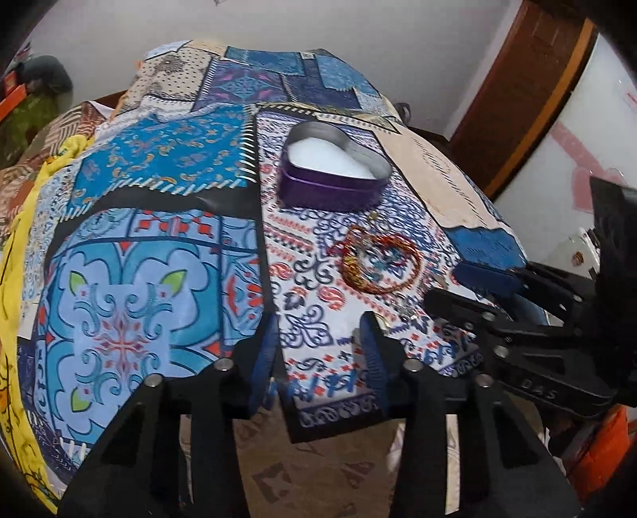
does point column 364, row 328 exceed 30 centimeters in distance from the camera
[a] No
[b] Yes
a

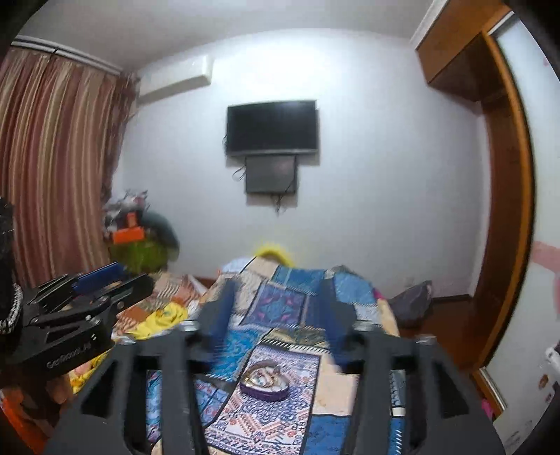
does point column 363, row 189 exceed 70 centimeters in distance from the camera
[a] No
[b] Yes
b

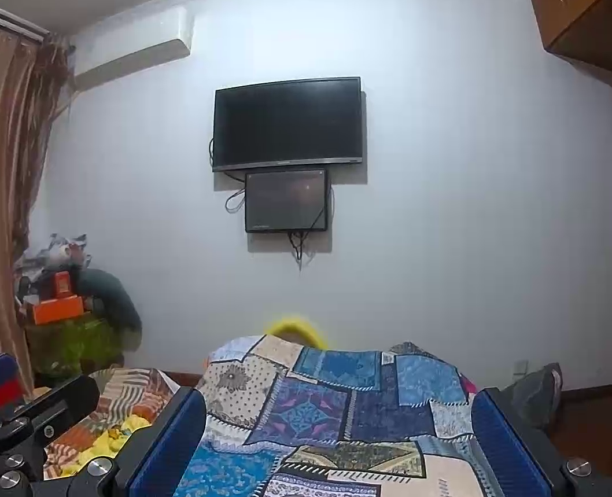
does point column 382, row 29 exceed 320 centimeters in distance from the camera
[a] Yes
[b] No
b

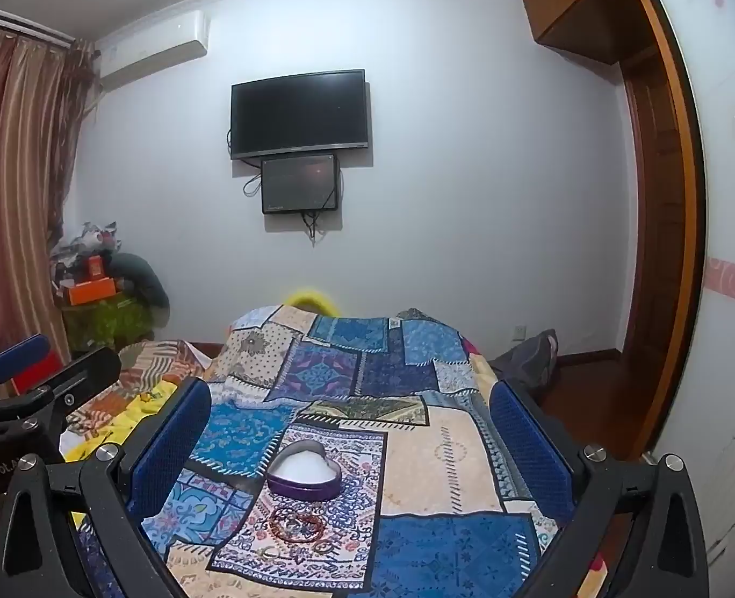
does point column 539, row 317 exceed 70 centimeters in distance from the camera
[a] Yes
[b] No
a

